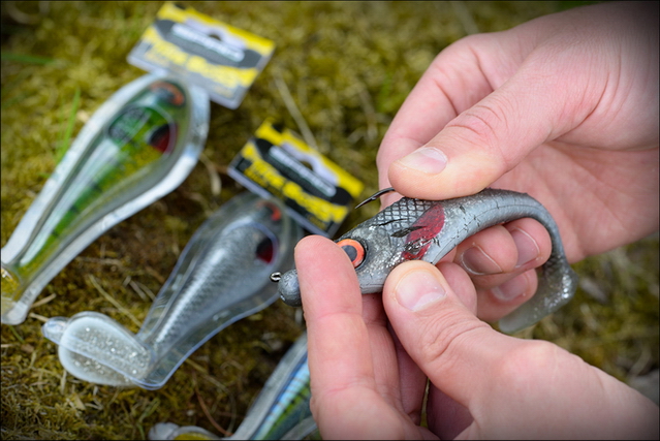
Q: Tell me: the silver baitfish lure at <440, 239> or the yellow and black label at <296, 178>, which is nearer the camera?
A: The silver baitfish lure
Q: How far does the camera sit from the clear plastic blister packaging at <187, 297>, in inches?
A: Approximately 10.9 in
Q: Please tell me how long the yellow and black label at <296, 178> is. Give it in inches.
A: Approximately 2.0 in
